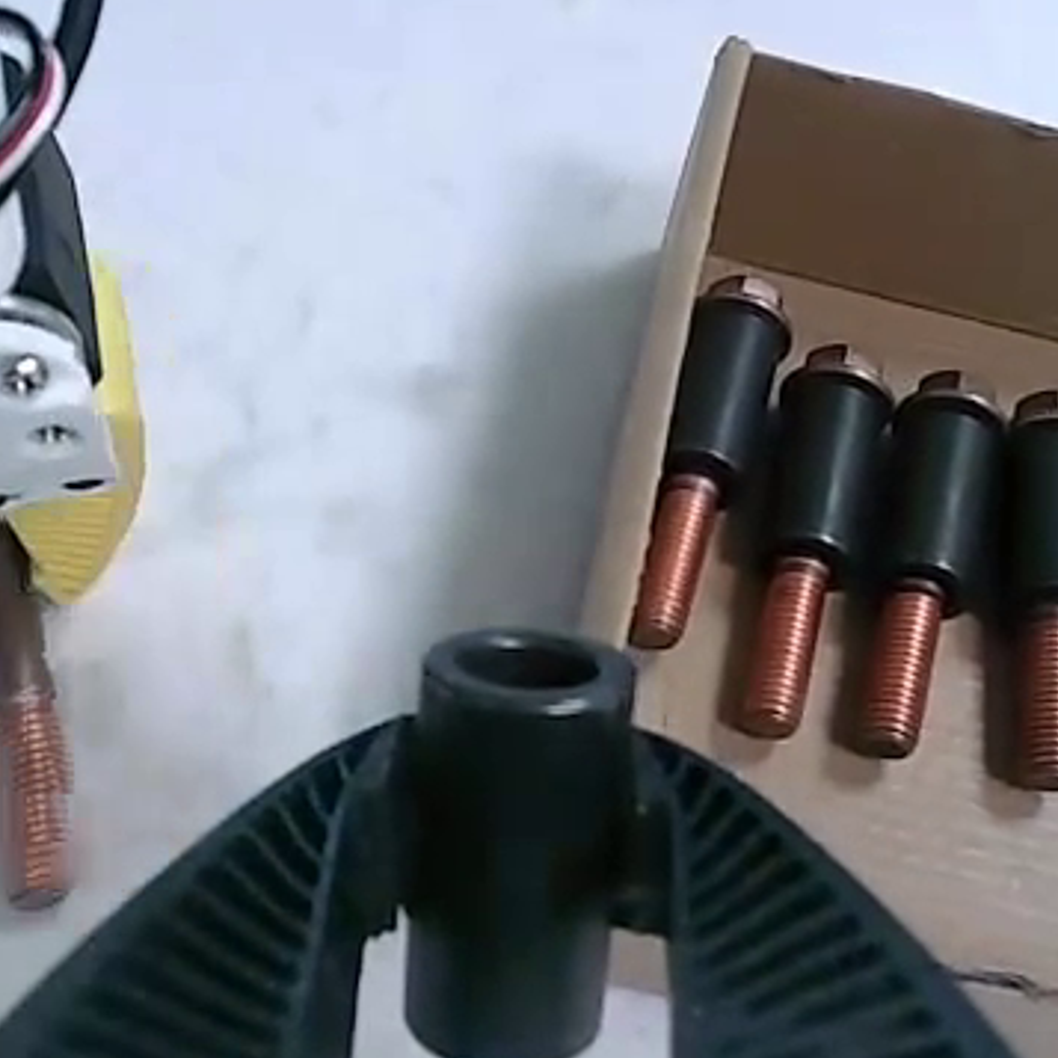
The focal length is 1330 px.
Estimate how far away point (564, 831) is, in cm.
11.9
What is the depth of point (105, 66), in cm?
27.9
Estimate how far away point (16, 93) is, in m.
0.126
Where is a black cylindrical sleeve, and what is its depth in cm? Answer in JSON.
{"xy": [523, 884], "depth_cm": 12.0}
